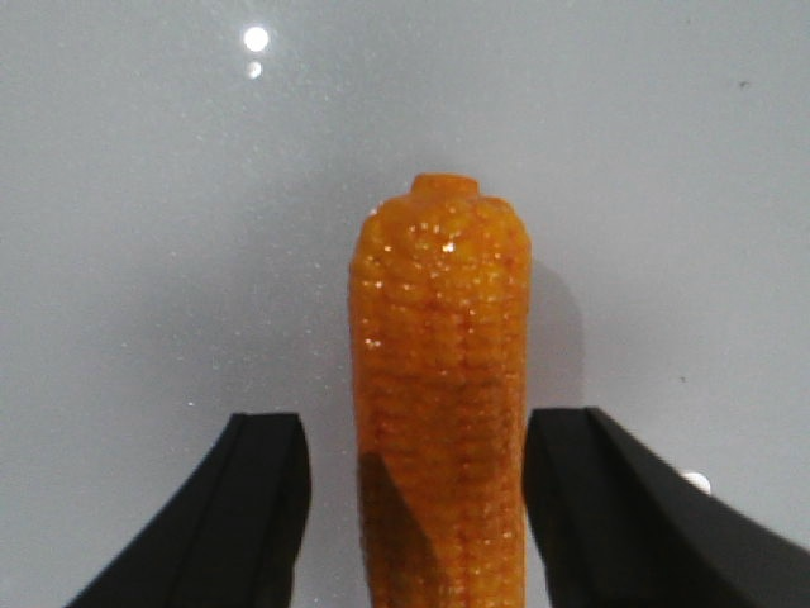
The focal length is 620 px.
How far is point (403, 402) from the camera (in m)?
0.141
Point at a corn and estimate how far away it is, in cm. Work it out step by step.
Location: (443, 253)
Opposite edges: (353, 390), (524, 390)
Span in pixels = 524 - 353 = 171 px
True span ≈ 4.0 cm
Distance from the camera = focal length × true span / span in pixels = 620 × 4.0 / 171 = 14.5 cm
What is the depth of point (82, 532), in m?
0.197
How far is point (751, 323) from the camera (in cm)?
17.4
